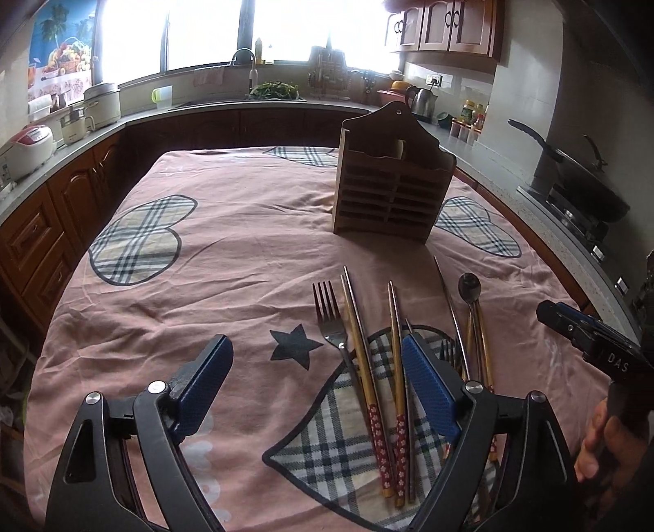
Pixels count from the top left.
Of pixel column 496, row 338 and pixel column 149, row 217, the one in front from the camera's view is pixel column 496, row 338.
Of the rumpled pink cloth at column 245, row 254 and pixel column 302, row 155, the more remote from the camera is pixel column 302, row 155.
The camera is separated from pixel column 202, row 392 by 8.0 centimeters.
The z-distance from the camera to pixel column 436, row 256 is 32.7 centimeters.
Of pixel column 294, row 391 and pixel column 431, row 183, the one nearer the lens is pixel column 294, row 391.
